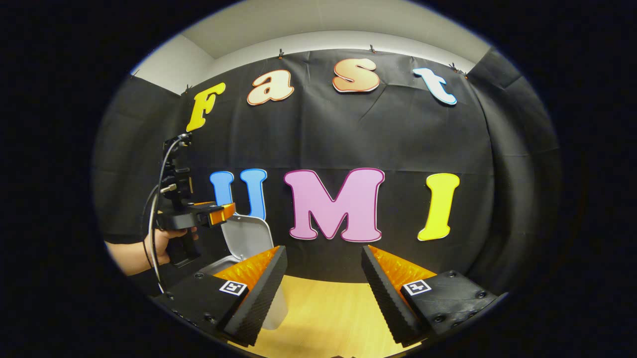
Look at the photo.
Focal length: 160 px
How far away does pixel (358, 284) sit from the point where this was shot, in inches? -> 25.3 in.
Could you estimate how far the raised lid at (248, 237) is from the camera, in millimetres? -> 406 mm.
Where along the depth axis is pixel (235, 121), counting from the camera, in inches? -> 26.0 in.
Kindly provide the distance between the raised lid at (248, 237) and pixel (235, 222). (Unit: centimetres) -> 6.6 cm.
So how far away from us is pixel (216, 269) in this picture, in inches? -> 13.3 in.
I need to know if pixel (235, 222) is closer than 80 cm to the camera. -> Yep.
